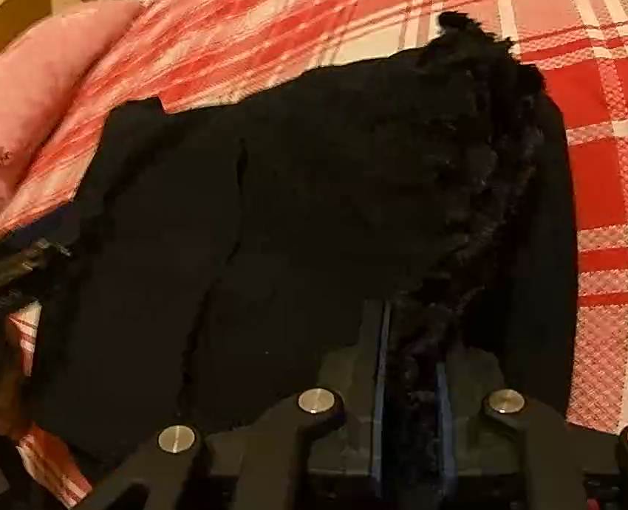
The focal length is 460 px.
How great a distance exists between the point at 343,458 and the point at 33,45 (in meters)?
1.038

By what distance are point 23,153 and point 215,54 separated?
1.806 ft

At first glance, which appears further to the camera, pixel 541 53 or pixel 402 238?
pixel 541 53

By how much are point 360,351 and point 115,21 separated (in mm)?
1080

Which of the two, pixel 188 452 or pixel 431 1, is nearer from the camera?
pixel 188 452

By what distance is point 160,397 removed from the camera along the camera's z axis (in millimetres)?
184

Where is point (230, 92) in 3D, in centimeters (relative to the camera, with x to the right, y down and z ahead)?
(-6.8, -12.2, 33.2)

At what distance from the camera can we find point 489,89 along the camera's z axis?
131mm

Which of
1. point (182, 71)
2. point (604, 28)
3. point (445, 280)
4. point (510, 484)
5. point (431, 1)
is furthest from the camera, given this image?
point (182, 71)

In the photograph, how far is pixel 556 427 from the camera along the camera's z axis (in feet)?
0.213

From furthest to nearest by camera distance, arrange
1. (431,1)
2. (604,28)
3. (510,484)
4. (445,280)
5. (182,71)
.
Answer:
(182,71), (431,1), (604,28), (445,280), (510,484)

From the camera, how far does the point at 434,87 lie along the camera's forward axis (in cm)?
13.8

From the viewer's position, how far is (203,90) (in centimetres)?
36.9

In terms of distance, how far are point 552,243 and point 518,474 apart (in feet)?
0.257

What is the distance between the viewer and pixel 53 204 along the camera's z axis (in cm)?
48.2

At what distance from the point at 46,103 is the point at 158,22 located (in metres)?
0.277

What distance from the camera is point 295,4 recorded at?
369 millimetres

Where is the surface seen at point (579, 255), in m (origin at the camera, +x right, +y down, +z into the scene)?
(0.078, 0.002, 0.118)

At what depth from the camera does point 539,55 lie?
0.161 metres

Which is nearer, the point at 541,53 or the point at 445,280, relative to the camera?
the point at 445,280

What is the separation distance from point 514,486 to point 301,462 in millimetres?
34

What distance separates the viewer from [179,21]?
60.4 centimetres

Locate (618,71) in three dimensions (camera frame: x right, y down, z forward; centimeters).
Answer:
(11.3, -6.8, 13.3)
